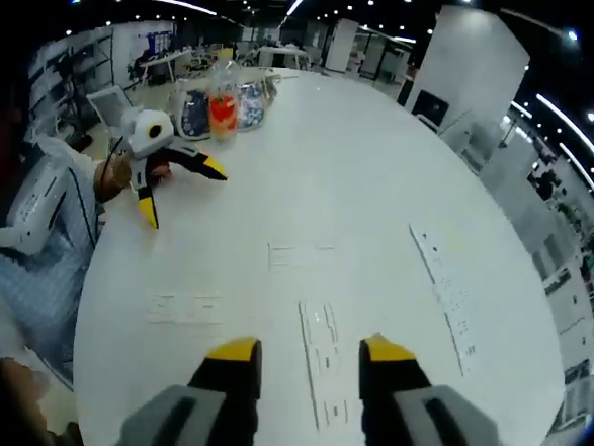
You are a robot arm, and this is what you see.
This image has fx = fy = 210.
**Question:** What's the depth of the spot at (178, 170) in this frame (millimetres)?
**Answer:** It's 377 mm away.

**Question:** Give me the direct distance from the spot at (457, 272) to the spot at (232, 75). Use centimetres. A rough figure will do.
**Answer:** Straight line: 57 cm.

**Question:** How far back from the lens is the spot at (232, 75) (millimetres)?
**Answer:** The camera is 324 mm from the spot at (232, 75).

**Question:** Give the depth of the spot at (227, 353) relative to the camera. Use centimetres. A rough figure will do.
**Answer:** The spot at (227, 353) sits about 8 cm away.

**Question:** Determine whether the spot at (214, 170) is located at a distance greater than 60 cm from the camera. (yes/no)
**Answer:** no

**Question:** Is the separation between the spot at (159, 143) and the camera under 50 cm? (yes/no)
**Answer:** yes

